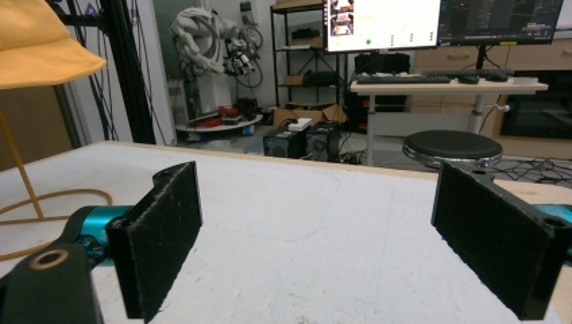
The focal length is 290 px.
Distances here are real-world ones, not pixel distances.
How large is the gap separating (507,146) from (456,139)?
159.7 cm

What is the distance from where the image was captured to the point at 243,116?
3.136m

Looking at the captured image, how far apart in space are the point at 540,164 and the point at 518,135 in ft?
0.804

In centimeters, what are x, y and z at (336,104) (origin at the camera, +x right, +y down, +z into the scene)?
(50.2, -56.1, 289.8)

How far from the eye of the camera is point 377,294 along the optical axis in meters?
0.231

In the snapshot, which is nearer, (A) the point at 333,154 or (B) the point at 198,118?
(A) the point at 333,154

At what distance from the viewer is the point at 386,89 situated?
1.353 meters

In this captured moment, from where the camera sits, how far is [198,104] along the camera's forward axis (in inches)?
124.38

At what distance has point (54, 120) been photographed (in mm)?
1689

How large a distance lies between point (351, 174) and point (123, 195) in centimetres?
34.1

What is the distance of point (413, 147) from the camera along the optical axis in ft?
3.396

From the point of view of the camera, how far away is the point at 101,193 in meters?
0.426

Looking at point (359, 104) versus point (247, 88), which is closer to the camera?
point (359, 104)

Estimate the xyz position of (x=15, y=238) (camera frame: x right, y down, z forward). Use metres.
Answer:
(-0.308, 0.088, 0.332)

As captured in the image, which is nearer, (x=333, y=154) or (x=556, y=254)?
(x=556, y=254)

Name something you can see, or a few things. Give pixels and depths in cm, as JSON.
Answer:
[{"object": "hat", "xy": [41, 46], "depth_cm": 29.4}]

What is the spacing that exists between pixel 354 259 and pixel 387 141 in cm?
263.5

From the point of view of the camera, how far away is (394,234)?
304 millimetres
